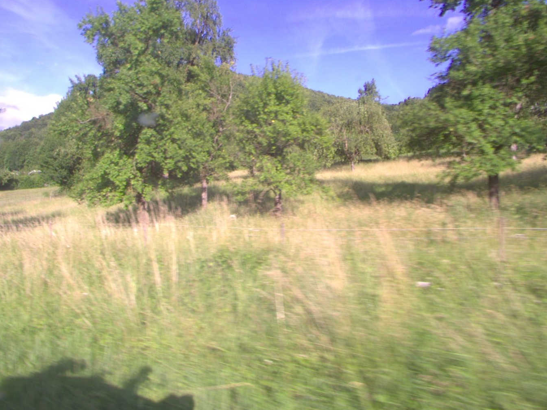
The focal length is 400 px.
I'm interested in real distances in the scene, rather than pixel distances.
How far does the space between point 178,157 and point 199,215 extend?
168 inches

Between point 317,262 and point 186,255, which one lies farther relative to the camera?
point 186,255

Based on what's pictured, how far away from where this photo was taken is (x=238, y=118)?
16249 millimetres

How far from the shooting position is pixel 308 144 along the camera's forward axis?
54.7 ft

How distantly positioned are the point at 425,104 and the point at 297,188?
5280 mm

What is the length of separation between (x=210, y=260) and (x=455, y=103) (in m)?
8.71

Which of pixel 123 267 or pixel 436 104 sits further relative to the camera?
pixel 436 104

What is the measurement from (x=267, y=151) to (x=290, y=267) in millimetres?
9517

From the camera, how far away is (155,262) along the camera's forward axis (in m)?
7.70

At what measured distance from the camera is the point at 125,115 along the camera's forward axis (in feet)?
49.6

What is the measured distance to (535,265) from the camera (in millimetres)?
5490

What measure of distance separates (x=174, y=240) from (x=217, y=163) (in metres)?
12.0

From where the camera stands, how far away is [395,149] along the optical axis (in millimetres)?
48240

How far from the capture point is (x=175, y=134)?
13792mm

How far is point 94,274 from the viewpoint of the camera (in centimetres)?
731

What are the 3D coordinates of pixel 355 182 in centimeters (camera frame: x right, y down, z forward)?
(476, -126, 2378)

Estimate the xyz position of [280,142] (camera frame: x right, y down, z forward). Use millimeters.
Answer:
(224, -2296, 15231)

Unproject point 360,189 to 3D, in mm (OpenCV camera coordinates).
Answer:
(4567, -817, 21503)

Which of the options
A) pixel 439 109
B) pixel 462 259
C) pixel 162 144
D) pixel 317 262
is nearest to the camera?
pixel 317 262

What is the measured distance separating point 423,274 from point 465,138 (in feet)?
24.5

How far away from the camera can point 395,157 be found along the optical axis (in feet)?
155

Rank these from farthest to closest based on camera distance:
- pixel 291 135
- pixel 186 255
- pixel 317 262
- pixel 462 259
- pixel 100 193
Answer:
pixel 100 193 → pixel 291 135 → pixel 186 255 → pixel 462 259 → pixel 317 262

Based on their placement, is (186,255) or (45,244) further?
(45,244)
